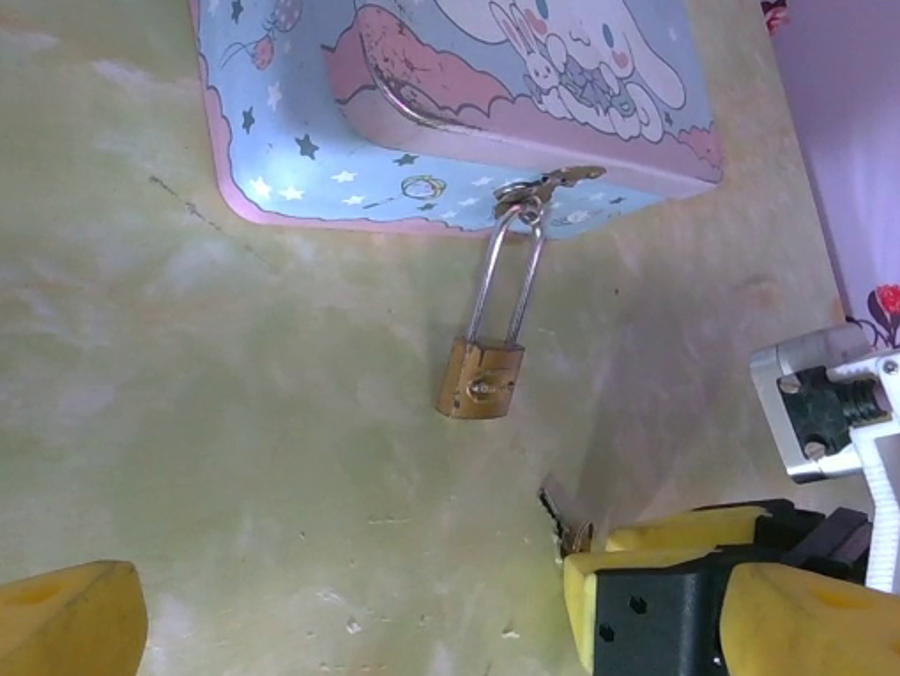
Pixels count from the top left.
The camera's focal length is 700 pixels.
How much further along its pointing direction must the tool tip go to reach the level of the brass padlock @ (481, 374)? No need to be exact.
Along the tool axis, the brass padlock @ (481, 374) sits beyond the tool tip by 13 centimeters.
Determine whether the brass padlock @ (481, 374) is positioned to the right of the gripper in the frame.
Yes.
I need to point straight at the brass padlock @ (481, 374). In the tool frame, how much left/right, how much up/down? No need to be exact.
The alignment correction needed for the brass padlock @ (481, 374) in gripper coordinates is 2 centimeters to the right and 5 centimeters down.
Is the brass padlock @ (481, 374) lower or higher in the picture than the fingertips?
In the picture, the brass padlock @ (481, 374) appears higher than the fingertips.
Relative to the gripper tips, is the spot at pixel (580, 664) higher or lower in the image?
In the image, the spot at pixel (580, 664) appears lower than the gripper tips.
